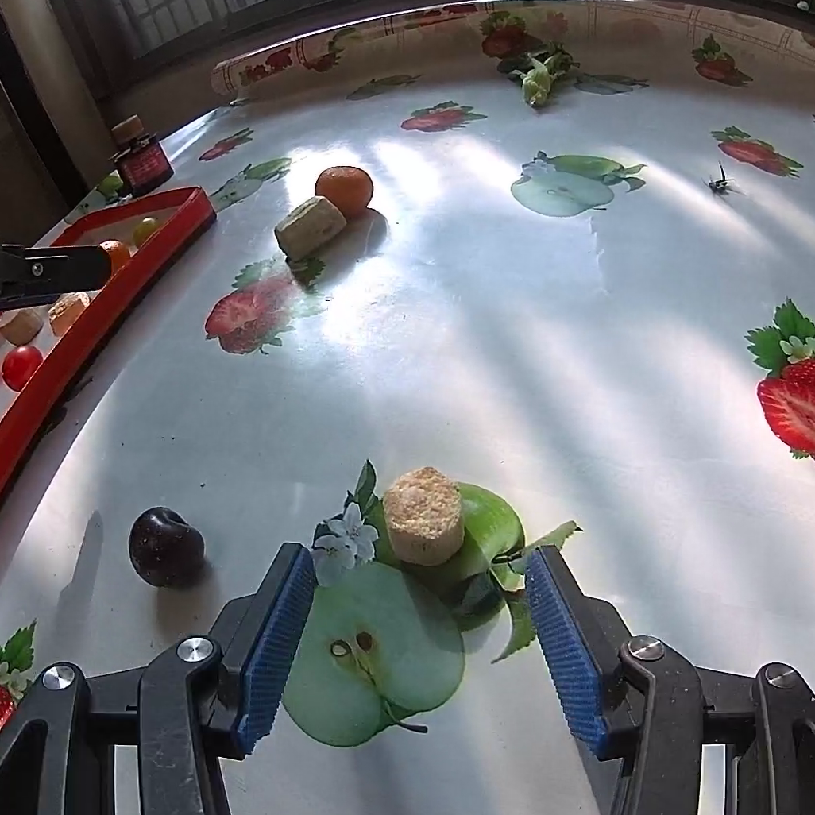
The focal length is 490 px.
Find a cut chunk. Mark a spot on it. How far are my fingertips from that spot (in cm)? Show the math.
Where the fingertips would meet: at (420, 563), depth ≈ 12.9 cm
Cut chunk: at (424, 515), depth ≈ 13.4 cm
Ahead = object depth − fingertip depth = 13.4 − 12.9 = 0.5 cm
Right of the fingertips ≈ 0.1 cm
Down from the fingertips ≈ -1.2 cm
Straight-line distance = √(ahead² + right² + down²) = √(0.5² + 0.1² + (-1.2)²) = 1.3 cm
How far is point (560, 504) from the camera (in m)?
0.146
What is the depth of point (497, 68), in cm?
44.9
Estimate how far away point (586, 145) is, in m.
0.289
